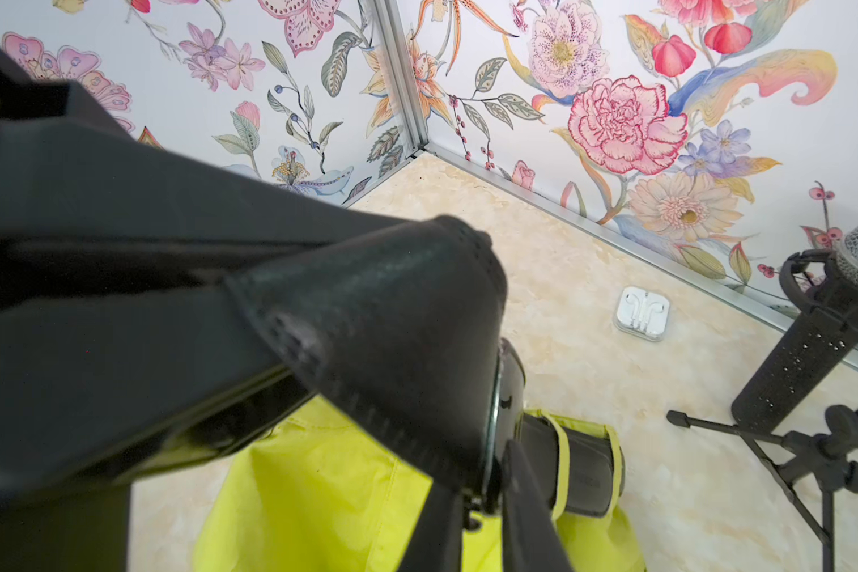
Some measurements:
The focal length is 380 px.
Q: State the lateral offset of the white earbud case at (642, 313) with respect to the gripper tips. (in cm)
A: right by 19.7 cm
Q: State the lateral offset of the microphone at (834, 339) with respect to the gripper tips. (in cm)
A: right by 26.6 cm
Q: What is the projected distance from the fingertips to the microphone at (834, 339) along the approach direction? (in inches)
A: 6.7 in
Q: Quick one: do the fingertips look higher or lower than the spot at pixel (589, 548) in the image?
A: higher
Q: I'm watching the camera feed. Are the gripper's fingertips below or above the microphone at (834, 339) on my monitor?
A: below
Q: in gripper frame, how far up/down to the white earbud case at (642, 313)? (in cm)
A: down by 18.7 cm
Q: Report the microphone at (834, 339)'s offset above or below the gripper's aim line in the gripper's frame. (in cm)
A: down by 9.6 cm
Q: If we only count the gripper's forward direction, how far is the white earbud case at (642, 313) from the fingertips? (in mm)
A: 333 mm
